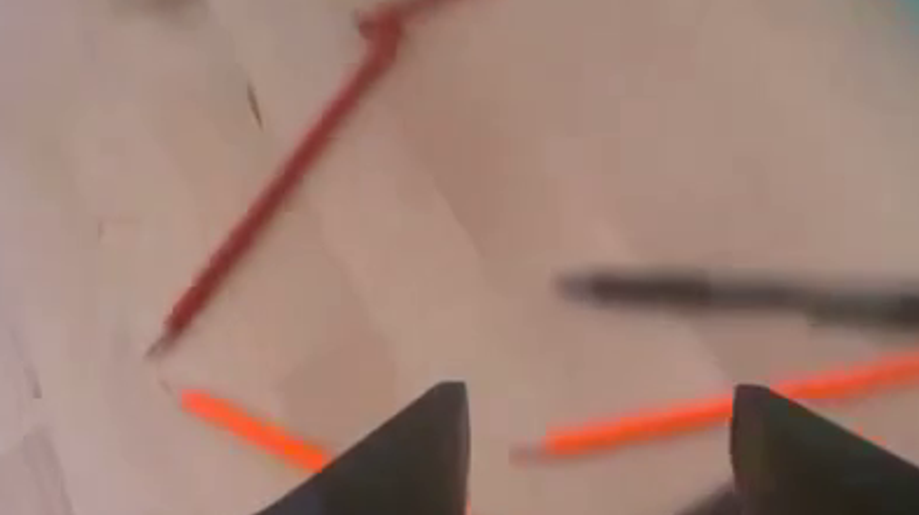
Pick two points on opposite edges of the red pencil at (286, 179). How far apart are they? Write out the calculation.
Actual span ≈ 16.9 cm
Edge pixels: (164, 348), (398, 25)
Apparent span = √((398 − 164)² + (348 − 25)²) = 399 px
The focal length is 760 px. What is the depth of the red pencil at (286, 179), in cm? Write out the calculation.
Depth = focal length × actual span / apparent span = 760 × 16.9 / 399 = 32.2 cm
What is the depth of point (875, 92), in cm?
27.1
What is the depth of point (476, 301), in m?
0.28
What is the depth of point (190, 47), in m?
0.36
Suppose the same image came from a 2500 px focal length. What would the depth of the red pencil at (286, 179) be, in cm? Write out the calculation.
Depth = focal length × actual span / apparent span = 2500 × 16.9 / 399 = 105.9 cm
